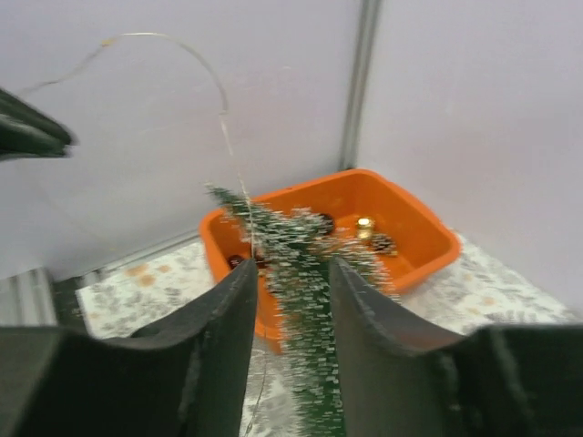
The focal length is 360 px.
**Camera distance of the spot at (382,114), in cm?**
82.2 centimetres

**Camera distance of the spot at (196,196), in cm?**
75.9 centimetres

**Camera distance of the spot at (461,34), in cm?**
60.6 centimetres

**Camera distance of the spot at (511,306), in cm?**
62.5 centimetres

